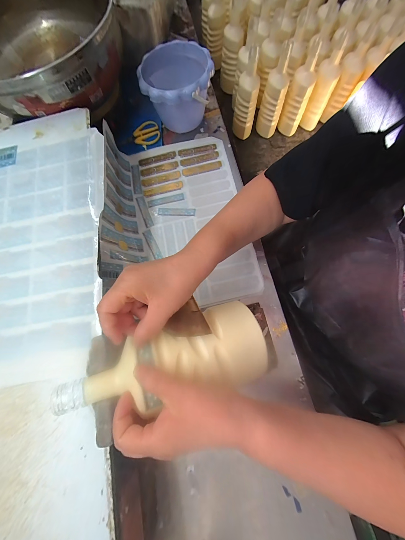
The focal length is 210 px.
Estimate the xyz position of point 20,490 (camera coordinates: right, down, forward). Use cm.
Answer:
(-22.2, 26.8, 25.3)

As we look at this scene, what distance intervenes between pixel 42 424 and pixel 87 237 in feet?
0.843

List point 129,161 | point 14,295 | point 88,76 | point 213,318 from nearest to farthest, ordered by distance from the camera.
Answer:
1. point 213,318
2. point 14,295
3. point 88,76
4. point 129,161

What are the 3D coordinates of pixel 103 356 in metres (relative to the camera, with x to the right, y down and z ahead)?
(-0.119, 0.105, 0.251)

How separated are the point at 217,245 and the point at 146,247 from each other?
23.8 centimetres

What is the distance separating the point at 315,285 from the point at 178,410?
0.772 feet

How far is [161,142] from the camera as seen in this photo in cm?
50.4

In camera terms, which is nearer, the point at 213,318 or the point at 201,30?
the point at 213,318

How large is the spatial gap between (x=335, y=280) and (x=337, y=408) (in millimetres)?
336

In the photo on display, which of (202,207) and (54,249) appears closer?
(54,249)

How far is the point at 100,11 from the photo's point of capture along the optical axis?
424 mm

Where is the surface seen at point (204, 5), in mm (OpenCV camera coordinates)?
(8, -1117, 876)

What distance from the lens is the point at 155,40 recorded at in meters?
0.534

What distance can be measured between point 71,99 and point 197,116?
249 mm

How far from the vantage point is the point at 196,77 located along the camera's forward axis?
463 mm

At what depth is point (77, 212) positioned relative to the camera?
33.2cm

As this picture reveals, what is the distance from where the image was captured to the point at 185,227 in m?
0.451

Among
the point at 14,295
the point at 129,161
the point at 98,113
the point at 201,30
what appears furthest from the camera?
the point at 201,30

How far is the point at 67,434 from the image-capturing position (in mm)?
262

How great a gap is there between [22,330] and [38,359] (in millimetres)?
51

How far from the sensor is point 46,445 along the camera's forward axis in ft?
0.857

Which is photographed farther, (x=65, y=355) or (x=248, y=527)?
(x=248, y=527)

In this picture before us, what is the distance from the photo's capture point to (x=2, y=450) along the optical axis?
26.5 cm
